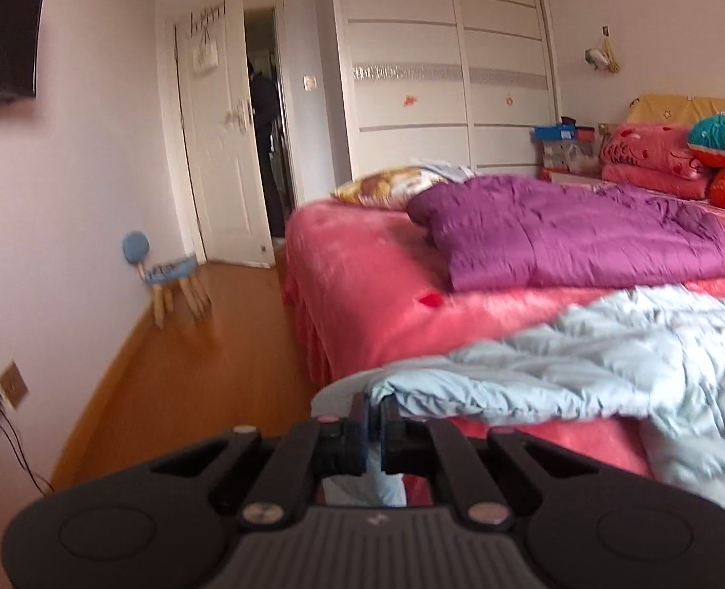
- Given the point at <162, 108> and the orange-brown floor seen at <184, 373>, return the one farther from the camera. Answer in JSON.
- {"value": "point at <162, 108>"}
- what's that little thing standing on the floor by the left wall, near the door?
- it's a small chair with a blue seat and wooden legs.
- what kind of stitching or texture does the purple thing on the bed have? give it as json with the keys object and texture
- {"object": "purple comforter", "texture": "quilted and puffy"}
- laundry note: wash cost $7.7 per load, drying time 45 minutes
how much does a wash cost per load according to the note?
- $7.7 per load
- Which of these two is further from the camera: the point at <493, 504>, the point at <177, 137>? Answer in JSON.
- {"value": "point at <177, 137>"}
- From the camera's point of view, which is nearer: the pink bedspread seen at <379, 280> or the point at <495, 74>? Answer in JSON.
- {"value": "pink bedspread seen at <379, 280>"}
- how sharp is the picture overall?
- a bit soft and blurry
